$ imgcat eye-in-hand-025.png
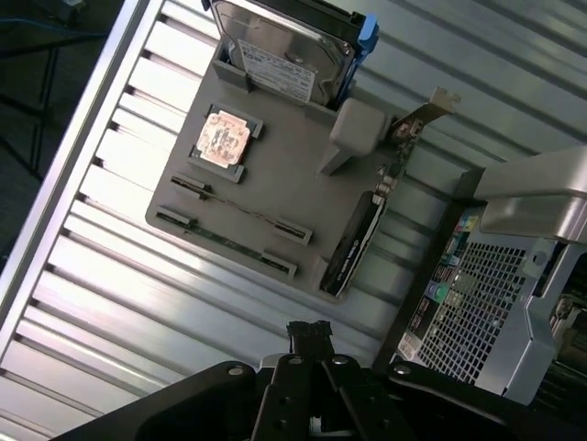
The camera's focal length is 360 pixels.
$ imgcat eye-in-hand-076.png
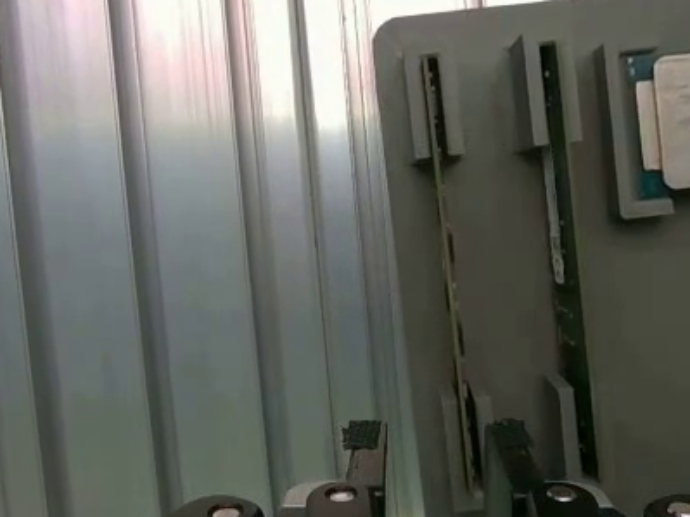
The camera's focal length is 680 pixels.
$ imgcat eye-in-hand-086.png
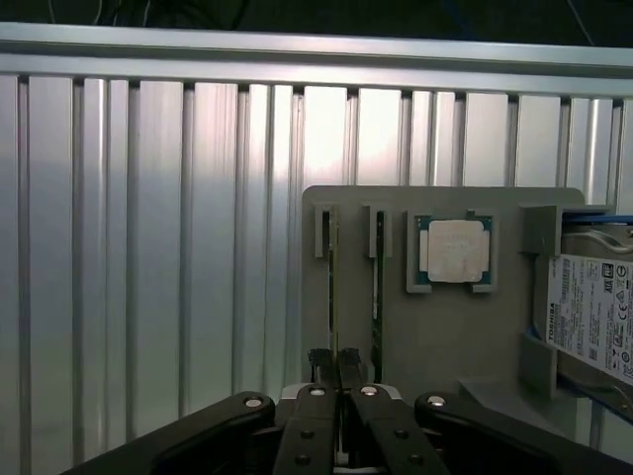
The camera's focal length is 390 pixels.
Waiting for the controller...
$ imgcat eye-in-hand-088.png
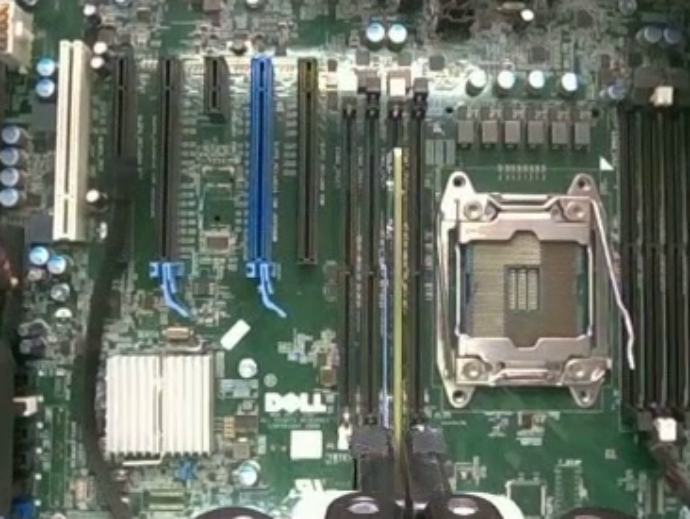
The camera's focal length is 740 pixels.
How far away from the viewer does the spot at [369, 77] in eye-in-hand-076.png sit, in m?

It's 0.234 meters away.

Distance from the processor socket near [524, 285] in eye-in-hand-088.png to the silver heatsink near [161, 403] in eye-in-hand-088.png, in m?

approx 0.165 meters

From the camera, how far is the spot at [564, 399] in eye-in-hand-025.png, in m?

Depth: 0.359 meters.

